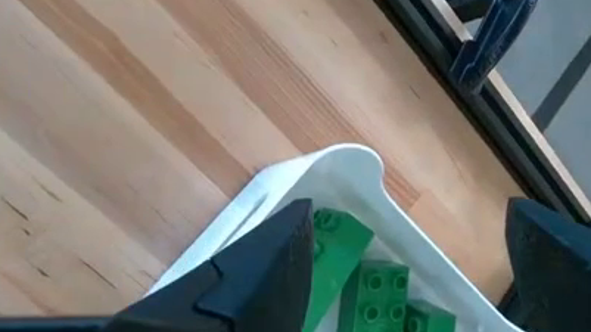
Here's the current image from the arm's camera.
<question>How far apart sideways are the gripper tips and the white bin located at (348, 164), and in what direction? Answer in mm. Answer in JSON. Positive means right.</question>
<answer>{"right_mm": -19}</answer>
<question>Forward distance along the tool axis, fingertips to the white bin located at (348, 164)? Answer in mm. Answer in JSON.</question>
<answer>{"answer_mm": 93}</answer>
